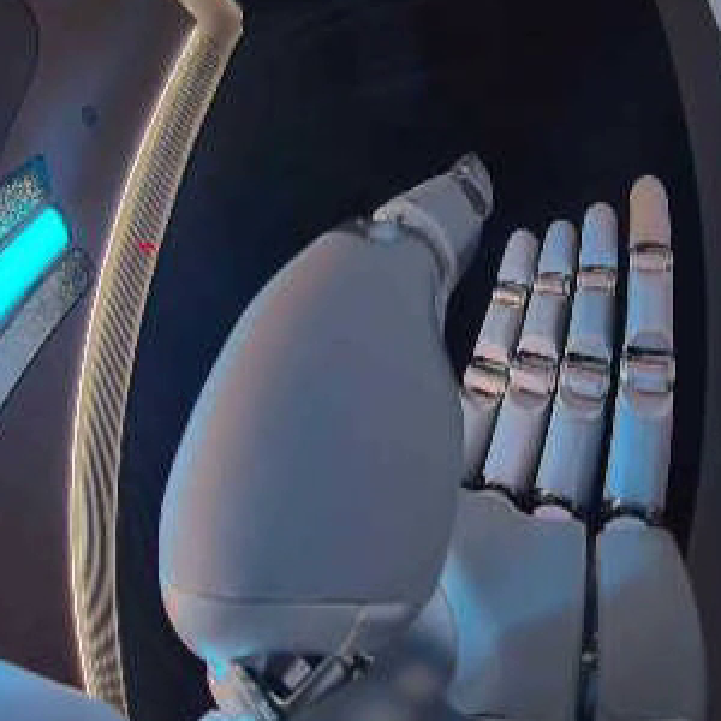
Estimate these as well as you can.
Q1. Depth estimate for the surface at <210, 66>, please. (in inches) Number only.
A1. 48.6

Q2. The surface at <251, 78> to the surface at <332, 42>, how far (inches)? Number only.
A2. 16.4

Q3. How far do you reckon the surface at <179, 227> is from the surface at <203, 195> (inches)? Number only.
A3. 5.7

Q4. Tell me if the surface at <251, 78> is nearer to the camera than 100 inches.
A4. Yes

